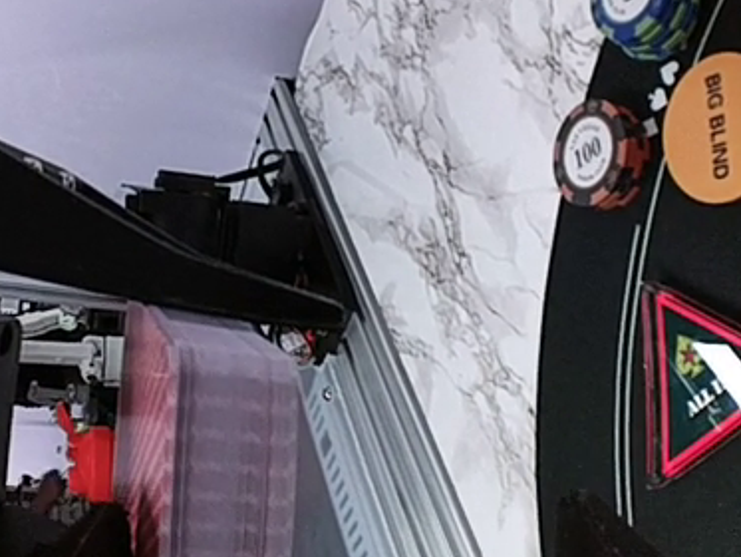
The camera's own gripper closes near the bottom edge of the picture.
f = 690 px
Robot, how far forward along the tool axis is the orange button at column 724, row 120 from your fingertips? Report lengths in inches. 4.8 inches more.
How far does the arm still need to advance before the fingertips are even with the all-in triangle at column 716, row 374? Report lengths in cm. Around 7.7 centimeters forward.
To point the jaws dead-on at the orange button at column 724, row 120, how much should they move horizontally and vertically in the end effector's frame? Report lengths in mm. To center the orange button at column 724, row 120 on the tool axis, the gripper moves 122 millimeters right and 22 millimeters up.
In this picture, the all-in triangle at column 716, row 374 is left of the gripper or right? The answer is right.
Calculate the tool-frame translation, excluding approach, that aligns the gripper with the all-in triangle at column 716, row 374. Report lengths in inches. Move the gripper 4.5 inches right and 1.7 inches down.
